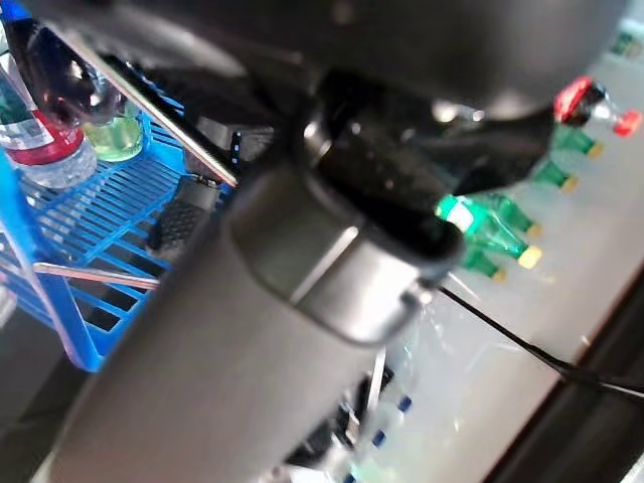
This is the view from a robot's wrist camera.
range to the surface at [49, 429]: 28.4 inches
